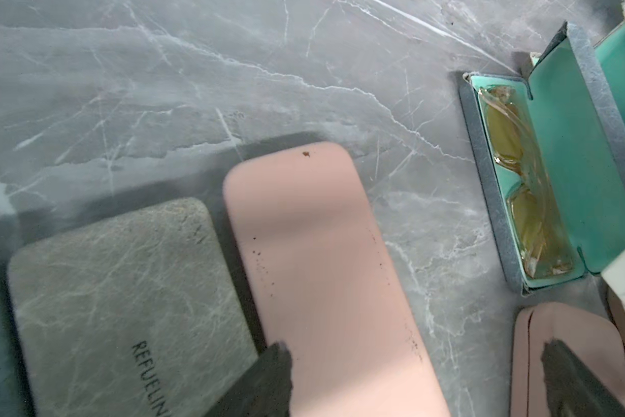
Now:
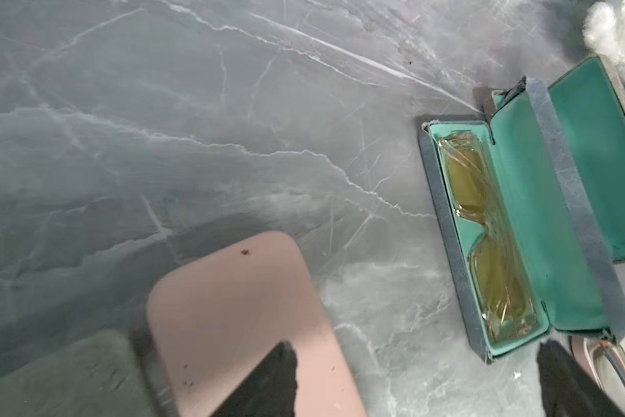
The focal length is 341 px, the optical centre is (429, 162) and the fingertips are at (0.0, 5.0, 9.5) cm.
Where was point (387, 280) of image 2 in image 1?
[427, 211]
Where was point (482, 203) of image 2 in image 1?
[519, 153]
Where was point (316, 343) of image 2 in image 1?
[366, 239]
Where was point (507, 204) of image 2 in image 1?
[544, 156]
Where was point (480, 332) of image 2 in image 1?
[516, 266]
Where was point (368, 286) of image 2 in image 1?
[410, 213]
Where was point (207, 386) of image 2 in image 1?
[272, 257]
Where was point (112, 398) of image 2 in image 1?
[196, 249]
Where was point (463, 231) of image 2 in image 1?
[501, 175]
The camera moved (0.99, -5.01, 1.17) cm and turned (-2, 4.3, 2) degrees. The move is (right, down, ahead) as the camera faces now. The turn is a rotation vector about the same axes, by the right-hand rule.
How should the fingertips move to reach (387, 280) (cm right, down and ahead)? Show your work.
Same point in image 1: (427, 211)
Lens distortion: small
Without the rotation = (427, 211) rotated by (2, -4.3, -2) degrees = (403, 200)
Parallax in y = 200 − 280 = -80 px
Pixels from centre = 200 − 162 = 38 px
Depth = (focal length × move down − pixels from centre × move ahead) ÷ parallax = (341 × (-5.01) − 38 × 1.17) ÷ (-80) = (-1708.41 − 44.46) ÷ (-80) = -1752.87 ÷ (-80) = 21.9 cm
Right of the camera ≈ -2.7 cm
Down from the camera ≈ 7.1 cm
From the fingertips = (right, down, depth) − fingertips = (-2.7, 7.1, 21.9) − (0.0, 5.0, 9.5) = (-2.7, 2.1, 12.4) cm
Would the fingertips close on that exact spot? no
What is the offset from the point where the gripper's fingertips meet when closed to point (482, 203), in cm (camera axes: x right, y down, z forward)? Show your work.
Same point in image 1: (519, 153)
Lens distortion: small
Without the rotation = (519, 153) rotated by (2, -4.3, -2) degrees = (492, 139)
Parallax in y = 139 − 203 = -64 px
Pixels from centre = 139 − 162 = -23 px
Depth = (focal length × move down − pixels from centre × move ahead) ÷ parallax = (341 × (-5.01) − (-23) × 1.17) ÷ (-64) = (-1708.41 − (-26.91)) ÷ (-64) = -1681.5 ÷ (-64) = 26.3 cm
Right of the camera ≈ 4.1 cm
Down from the camera ≈ 3.0 cm
From the fingertips = (right, down, depth) − fingertips = (4.1, 3.0, 26.3) − (0.0, 5.0, 9.5) = (4.1, -2.0, 16.8) cm
Would the fingertips close on that exact spot? no
